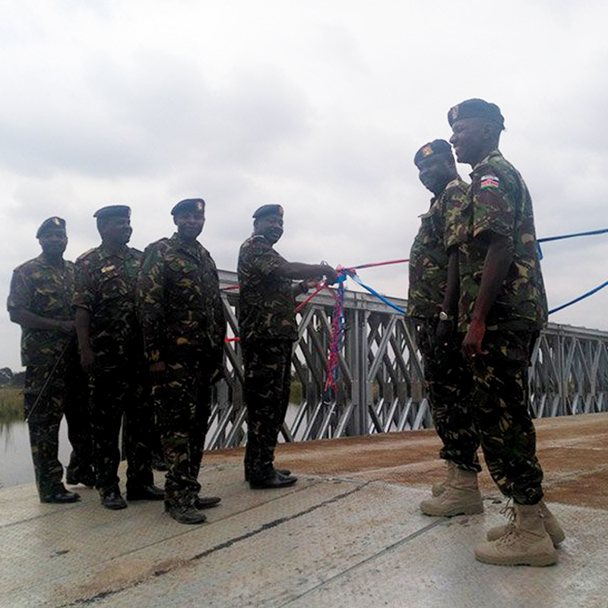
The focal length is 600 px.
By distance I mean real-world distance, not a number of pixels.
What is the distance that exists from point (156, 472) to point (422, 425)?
516cm

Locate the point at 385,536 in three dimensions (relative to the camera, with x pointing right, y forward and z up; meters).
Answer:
(0.34, 2.49, -0.97)

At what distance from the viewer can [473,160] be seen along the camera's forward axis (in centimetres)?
248

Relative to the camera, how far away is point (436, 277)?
2.91 meters

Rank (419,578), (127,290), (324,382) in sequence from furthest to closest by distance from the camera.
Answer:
1. (324,382)
2. (127,290)
3. (419,578)

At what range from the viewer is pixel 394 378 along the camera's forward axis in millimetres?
7996

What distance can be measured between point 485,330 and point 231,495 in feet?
6.19

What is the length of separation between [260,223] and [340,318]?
2975 millimetres

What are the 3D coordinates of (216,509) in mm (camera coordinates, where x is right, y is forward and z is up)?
(-458, 3129, -1072)

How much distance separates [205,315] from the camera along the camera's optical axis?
3256 mm

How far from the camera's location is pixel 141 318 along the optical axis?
10.3 ft

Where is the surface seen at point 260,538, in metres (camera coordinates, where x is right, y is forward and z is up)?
(-0.19, 2.61, -1.02)

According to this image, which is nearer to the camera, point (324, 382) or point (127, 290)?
point (127, 290)

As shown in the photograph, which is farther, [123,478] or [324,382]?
[324,382]

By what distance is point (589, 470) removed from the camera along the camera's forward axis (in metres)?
3.75

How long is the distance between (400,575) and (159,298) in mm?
1791

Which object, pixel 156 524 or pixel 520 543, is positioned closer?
pixel 520 543

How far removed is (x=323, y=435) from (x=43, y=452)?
3799 mm

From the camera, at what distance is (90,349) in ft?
11.0

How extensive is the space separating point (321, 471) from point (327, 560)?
1.64 meters

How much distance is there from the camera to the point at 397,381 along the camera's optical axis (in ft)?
26.4

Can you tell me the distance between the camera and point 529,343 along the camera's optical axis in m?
2.31

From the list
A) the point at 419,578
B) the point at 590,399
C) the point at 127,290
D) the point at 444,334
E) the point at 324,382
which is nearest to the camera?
the point at 419,578
